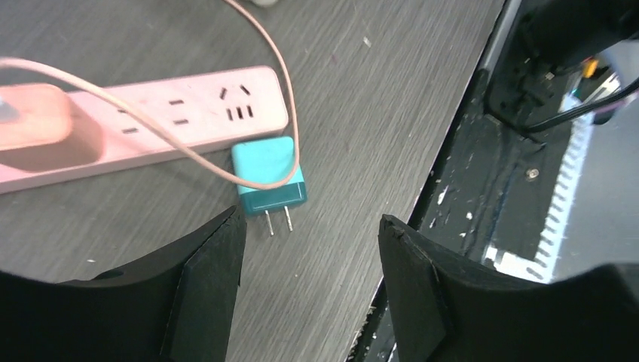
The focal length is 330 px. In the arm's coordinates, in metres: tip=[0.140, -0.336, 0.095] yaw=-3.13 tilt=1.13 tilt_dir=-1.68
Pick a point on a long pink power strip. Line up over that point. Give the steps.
Long pink power strip: at (220, 108)
Where the gripper would land: (286, 235)
Offset right in the picture ≈ -0.048 m
Offset up in the picture ≈ 0.075 m
Picture right, in the arm's axes = (cos(yaw), sin(yaw)) = (cos(-3.13), sin(-3.13)) = (-1.000, -0.012)
Picture up, in the arm's axes = (-sin(yaw), cos(yaw)) = (0.012, -1.000)
Move = offset right · picture right + offset up · picture up = -0.048 · (-1.000, -0.012) + 0.075 · (0.012, -1.000) = (0.049, -0.074) m
Goal = tip + move = (0.140, -0.336) + (0.049, -0.074) = (0.189, -0.410) m
Distance to move = √(0.049² + (-0.074)²) = 0.089 m
Lined up to begin with (within 0.02 m)? 0.089 ≥ 0.02, so no
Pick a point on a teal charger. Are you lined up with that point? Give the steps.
Teal charger: at (262, 156)
Where the gripper would land: (286, 235)
Offset right in the picture ≈ -0.020 m
Offset up in the picture ≈ 0.046 m
Picture right, in the arm's axes = (cos(yaw), sin(yaw)) = (cos(-3.13), sin(-3.13)) = (-1.000, -0.012)
Picture up, in the arm's axes = (-sin(yaw), cos(yaw)) = (0.012, -1.000)
Move = offset right · picture right + offset up · picture up = -0.020 · (-1.000, -0.012) + 0.046 · (0.012, -1.000) = (0.021, -0.046) m
Goal = tip + move = (0.140, -0.336) + (0.021, -0.046) = (0.161, -0.382) m
Distance to move = √(0.021² + (-0.046)²) = 0.051 m
Lined up (within 0.02 m)? 0.051 ≥ 0.02, so no
